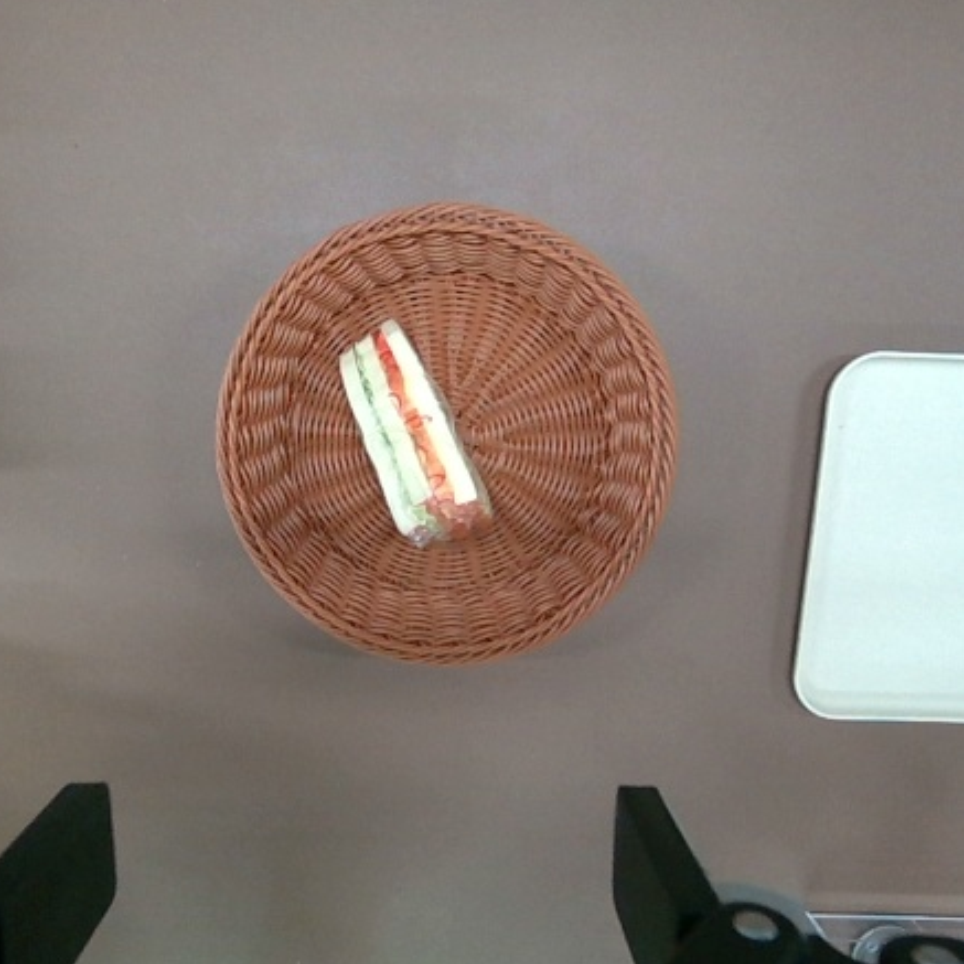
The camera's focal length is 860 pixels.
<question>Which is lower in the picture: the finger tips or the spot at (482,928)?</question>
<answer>The spot at (482,928)</answer>
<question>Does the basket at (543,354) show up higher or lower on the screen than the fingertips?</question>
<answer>Higher</answer>
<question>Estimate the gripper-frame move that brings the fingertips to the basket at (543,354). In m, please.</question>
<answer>Right by 0.088 m, up by 0.097 m, forward by 0.429 m</answer>
